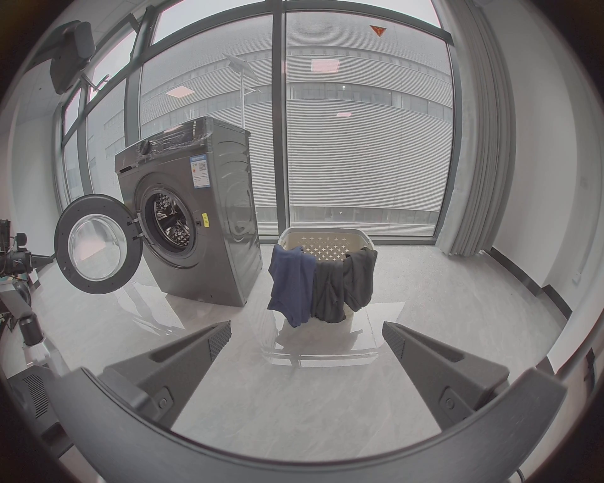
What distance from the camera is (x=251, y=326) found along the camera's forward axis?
678 mm

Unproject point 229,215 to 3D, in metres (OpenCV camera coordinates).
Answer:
(-0.290, -0.105, 0.617)

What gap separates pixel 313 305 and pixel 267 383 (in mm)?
337

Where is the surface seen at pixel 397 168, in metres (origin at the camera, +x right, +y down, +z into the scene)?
(0.764, -0.588, 1.137)

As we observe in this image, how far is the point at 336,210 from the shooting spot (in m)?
1.325

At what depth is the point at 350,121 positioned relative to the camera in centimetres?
100.6

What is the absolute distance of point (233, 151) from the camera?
604mm

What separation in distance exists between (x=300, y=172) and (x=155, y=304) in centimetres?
133.0

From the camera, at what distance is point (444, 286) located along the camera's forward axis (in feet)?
2.729

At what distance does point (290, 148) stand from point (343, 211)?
651mm

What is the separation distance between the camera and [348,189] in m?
1.243

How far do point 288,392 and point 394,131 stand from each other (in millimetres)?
1661

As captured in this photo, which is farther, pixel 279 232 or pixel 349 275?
pixel 279 232

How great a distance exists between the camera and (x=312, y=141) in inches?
42.81

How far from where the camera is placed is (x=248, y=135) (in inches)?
28.97

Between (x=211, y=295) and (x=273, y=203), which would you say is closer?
(x=211, y=295)

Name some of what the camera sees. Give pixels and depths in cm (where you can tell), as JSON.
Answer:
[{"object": "beige laundry basket", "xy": [327, 241], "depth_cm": 81.2}, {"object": "curtain", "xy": [472, 138]}, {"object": "grey front-loading washing machine", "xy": [189, 208], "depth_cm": 54.3}, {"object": "black garment", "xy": [338, 283], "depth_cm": 57.2}, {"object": "blue garment", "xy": [291, 283], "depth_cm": 56.8}]

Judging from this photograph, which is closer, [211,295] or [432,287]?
[211,295]
